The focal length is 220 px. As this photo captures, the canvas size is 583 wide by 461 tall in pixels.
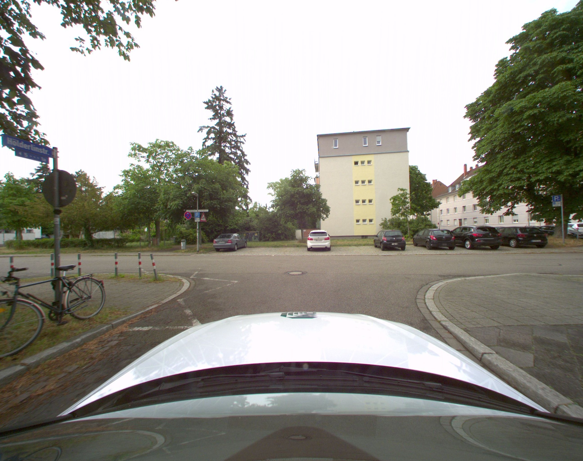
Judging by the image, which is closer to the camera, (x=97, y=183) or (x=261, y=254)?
(x=261, y=254)

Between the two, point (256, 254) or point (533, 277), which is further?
point (256, 254)

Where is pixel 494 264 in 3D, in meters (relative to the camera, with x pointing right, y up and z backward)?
(7.51, -1.32, -8.24)

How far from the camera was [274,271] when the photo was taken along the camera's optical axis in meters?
7.72

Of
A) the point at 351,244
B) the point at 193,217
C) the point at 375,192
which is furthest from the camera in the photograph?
the point at 375,192

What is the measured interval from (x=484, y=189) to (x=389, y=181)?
40.5 feet

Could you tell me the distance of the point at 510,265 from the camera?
26.1 feet

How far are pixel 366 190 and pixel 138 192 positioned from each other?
2675cm

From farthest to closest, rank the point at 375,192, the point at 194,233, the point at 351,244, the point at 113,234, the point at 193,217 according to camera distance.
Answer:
the point at 113,234
the point at 375,192
the point at 194,233
the point at 351,244
the point at 193,217

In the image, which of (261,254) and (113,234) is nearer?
(261,254)

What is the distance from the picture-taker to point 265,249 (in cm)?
1804

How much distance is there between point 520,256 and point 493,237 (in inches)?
182

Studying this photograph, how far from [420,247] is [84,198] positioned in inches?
1140

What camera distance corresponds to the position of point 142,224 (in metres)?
19.3

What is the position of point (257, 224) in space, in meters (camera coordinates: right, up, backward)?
(-5.82, 0.74, -33.44)

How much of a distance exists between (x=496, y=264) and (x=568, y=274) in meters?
2.14

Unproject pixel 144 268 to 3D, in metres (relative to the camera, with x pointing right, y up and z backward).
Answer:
(-6.42, -1.63, -9.26)

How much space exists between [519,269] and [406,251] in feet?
23.9

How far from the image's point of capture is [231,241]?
56.2 feet

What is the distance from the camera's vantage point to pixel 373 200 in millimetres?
30902

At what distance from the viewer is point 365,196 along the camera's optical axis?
31057 millimetres

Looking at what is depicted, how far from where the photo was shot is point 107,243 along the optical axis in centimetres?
2277

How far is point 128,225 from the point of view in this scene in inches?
798
